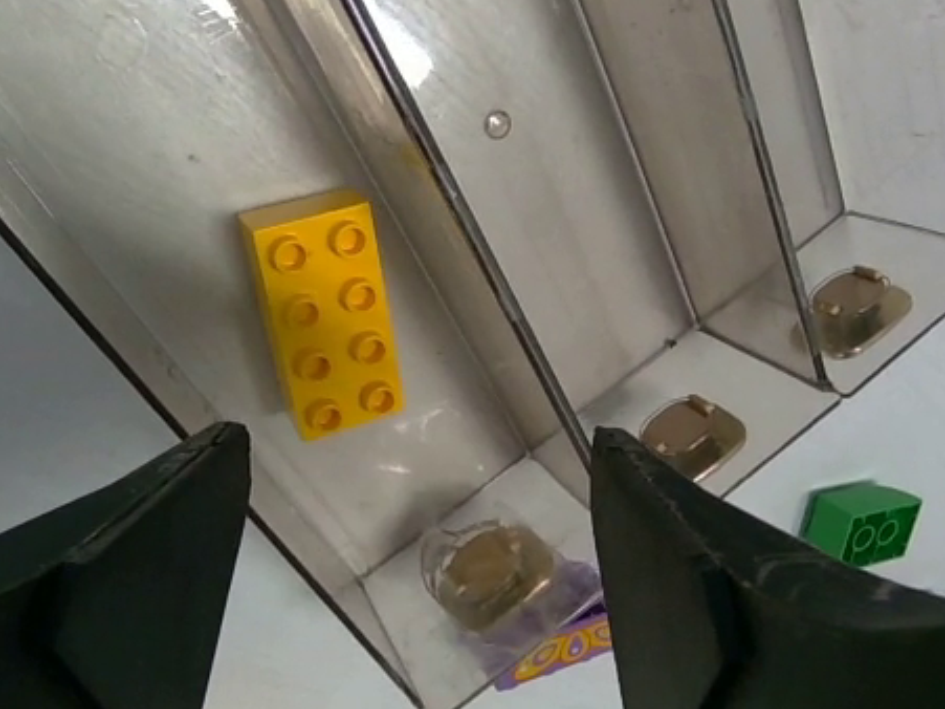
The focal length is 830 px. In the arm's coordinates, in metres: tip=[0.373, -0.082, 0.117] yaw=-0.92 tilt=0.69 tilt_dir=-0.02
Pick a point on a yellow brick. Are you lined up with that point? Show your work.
Yellow brick: at (315, 244)
Going straight down, the gripper lands at: (287, 319)
Offset right in the image: about 0.008 m
Offset up in the image: about 0.019 m
Image right, in the arm's axes = (cos(yaw), sin(yaw)) = (cos(-0.92), sin(-0.92)) = (0.606, -0.796)
Image up, in the arm's axes = (-sin(yaw), cos(yaw)) = (0.796, 0.606)
Move = offset right * image right + offset up * image up = 0.008 * (0.606, -0.796) + 0.019 * (0.796, 0.606) = (0.020, 0.005) m
Target = tip + move = (0.373, -0.082) + (0.020, 0.005) = (0.393, -0.077) m
Length of the move = sqrt(0.020^2 + 0.005^2) = 0.021 m
Lined up (within 0.02 m)? 0.021 >= 0.02, so no
